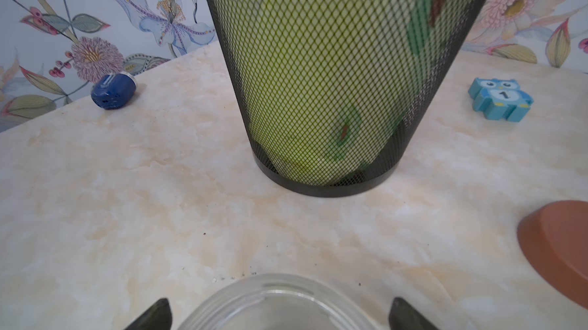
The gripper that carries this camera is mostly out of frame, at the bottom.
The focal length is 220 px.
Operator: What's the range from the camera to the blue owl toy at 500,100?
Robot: It's about 10.7 inches away.
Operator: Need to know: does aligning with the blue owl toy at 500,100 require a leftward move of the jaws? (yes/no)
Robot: No
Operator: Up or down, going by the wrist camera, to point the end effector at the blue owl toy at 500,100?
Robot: The gripper should go up.
